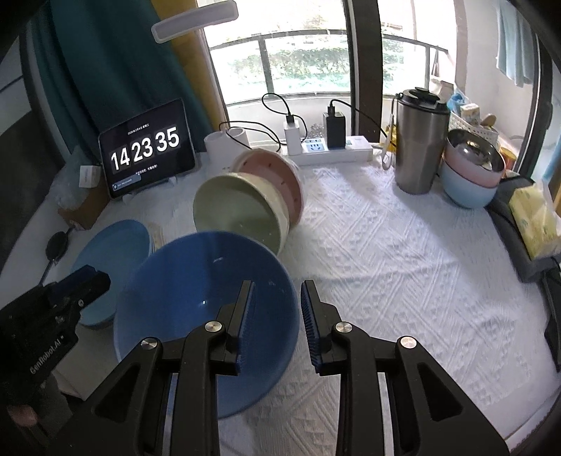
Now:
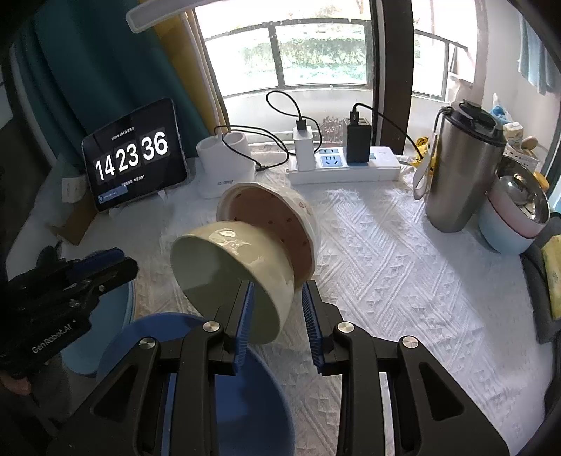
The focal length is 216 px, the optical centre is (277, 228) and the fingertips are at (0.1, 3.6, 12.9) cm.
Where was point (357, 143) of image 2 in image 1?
[335, 132]
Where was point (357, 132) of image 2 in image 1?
[334, 123]
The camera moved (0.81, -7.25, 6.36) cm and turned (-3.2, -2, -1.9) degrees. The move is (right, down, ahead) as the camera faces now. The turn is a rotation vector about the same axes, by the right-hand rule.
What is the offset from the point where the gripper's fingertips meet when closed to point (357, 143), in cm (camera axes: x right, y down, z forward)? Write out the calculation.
Match in image 1: (335, 132)
Lens distortion: too large to triangulate
Depth ~ 28.8 cm
Right of the camera ~ 11.8 cm
Down from the camera ~ -12.6 cm
From the fingertips = (right, down, depth) - fingertips = (11.8, -12.6, 28.8) - (0.1, 3.6, 12.9) = (11.7, -16.2, 15.9) cm
Between the fingers? no
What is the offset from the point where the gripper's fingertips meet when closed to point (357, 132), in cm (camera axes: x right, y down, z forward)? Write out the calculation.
Match in image 1: (334, 123)
Lens distortion: too large to triangulate
Depth ~ 27.5 cm
Right of the camera ~ 11.6 cm
Down from the camera ~ -13.9 cm
From the fingertips = (right, down, depth) - fingertips = (11.6, -13.9, 27.5) - (0.1, 3.6, 12.9) = (11.5, -17.5, 14.6) cm
Between the fingers? no
